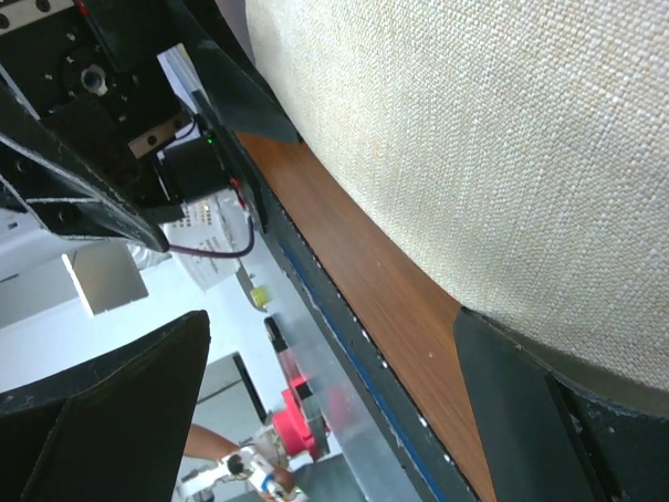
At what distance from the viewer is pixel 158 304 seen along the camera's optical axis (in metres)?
2.680

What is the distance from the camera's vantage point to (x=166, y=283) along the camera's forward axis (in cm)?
272.2

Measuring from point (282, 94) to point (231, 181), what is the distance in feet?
0.873

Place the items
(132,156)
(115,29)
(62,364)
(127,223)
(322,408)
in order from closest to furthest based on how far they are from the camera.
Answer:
(127,223)
(115,29)
(132,156)
(322,408)
(62,364)

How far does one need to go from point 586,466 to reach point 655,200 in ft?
0.153

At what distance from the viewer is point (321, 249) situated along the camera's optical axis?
30.8 cm

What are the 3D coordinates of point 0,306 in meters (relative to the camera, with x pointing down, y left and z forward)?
(0.345, 2.061, 2.649)

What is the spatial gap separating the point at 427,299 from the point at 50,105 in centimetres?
21.0

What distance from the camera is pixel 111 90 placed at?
24.1 cm

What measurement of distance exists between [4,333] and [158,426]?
3.252 meters

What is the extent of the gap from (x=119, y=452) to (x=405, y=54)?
4.52 inches

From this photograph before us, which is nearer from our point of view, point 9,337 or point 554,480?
point 554,480

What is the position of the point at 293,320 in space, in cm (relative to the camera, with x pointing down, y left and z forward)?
(9.3, 5.5, 58.5)

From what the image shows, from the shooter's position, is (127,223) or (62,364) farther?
(62,364)

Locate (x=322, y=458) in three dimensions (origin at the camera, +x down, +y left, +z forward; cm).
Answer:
(49.6, 2.9, 102.3)

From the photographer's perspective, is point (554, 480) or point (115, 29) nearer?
point (554, 480)

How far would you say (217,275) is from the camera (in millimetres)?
1055

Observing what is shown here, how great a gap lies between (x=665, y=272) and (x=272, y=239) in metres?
0.396

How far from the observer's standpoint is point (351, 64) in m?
0.142

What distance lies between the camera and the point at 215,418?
8.130ft

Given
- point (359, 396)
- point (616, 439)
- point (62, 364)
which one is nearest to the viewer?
point (616, 439)

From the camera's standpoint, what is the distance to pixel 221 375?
8.363 ft

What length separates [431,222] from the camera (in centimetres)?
14.1
